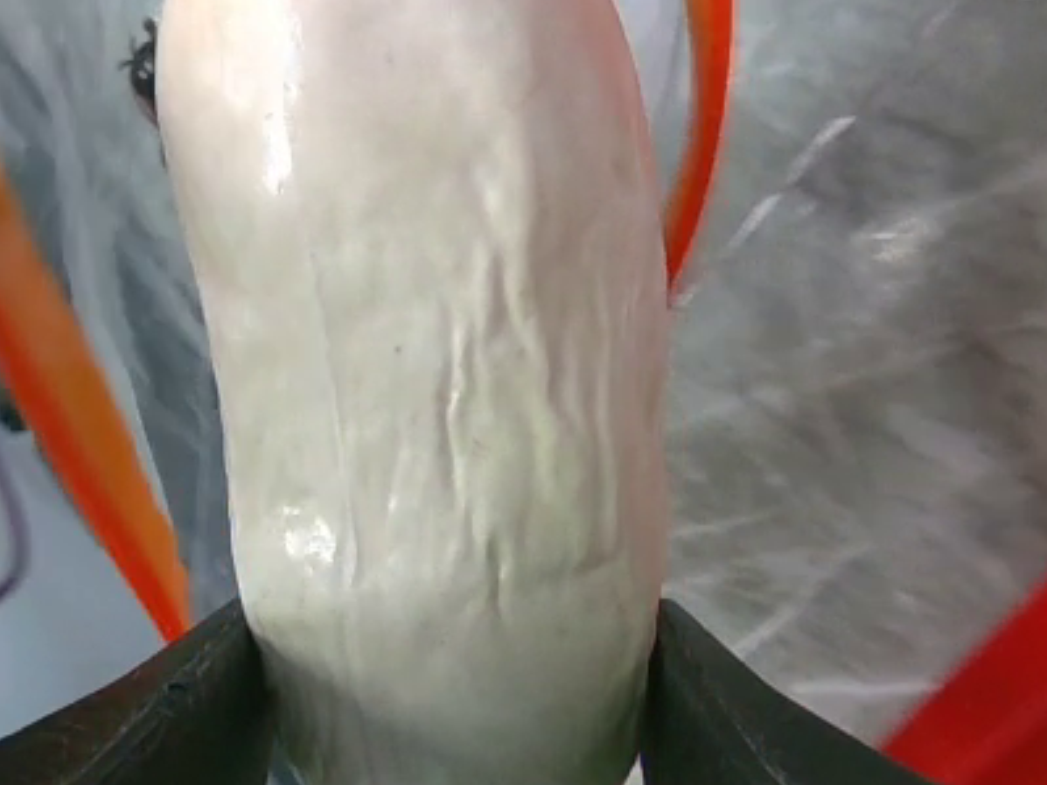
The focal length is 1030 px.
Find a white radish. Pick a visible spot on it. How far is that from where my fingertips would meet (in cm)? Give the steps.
Where the fingertips would meet: at (455, 616), depth ≈ 14.9 cm
White radish: at (421, 337), depth ≈ 9.8 cm
Forward = object depth − fingertip depth = 9.8 − 14.9 = -5.1 cm
Right of the fingertips ≈ -0.2 cm
Down from the fingertips ≈ -3.3 cm
Straight-line distance = √(forward² + right² + down²) = √((-5.1)² + (-0.2)² + (-3.3)²) = 6.1 cm
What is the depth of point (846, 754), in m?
0.09
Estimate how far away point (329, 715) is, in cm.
11.5
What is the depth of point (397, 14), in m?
0.09
